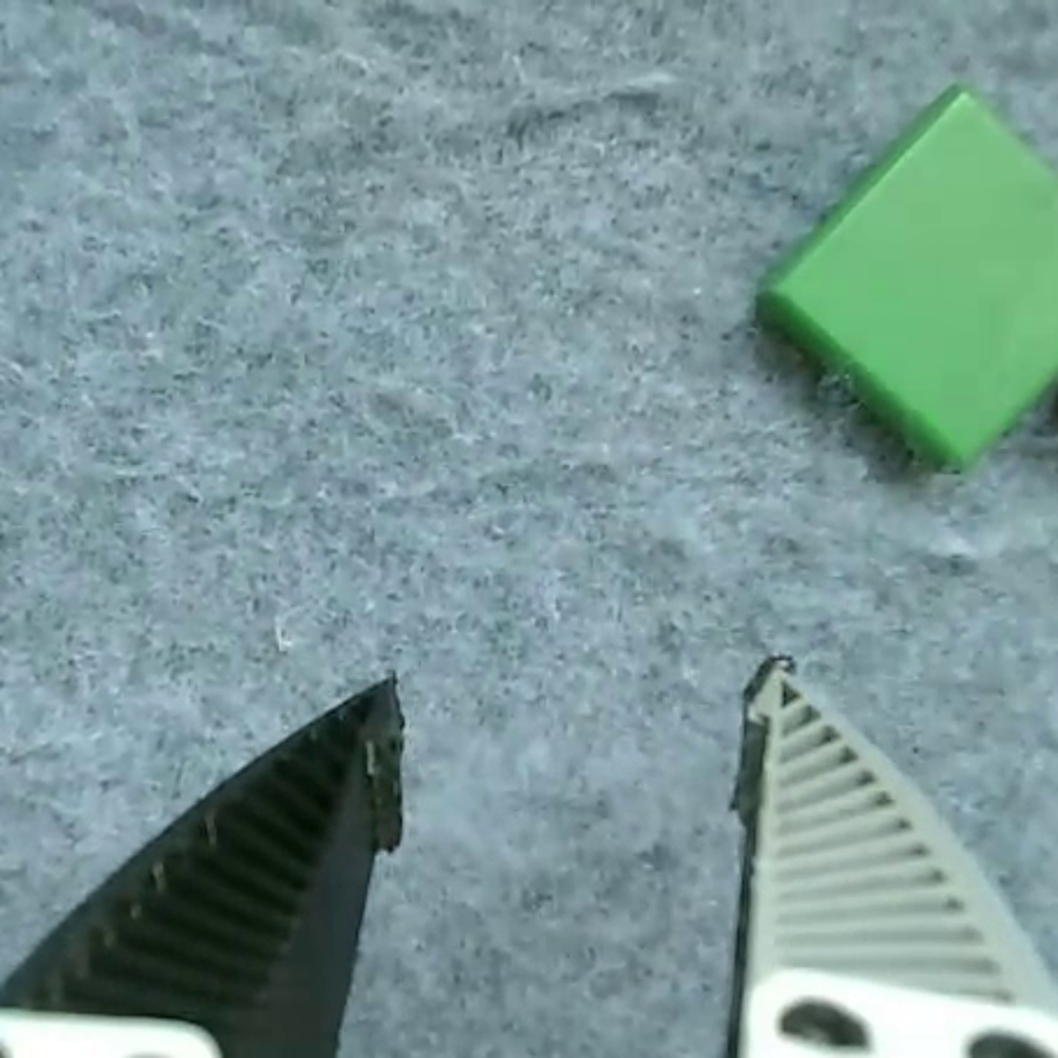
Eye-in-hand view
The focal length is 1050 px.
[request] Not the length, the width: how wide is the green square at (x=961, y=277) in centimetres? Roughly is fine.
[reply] Approximately 3 centimeters.
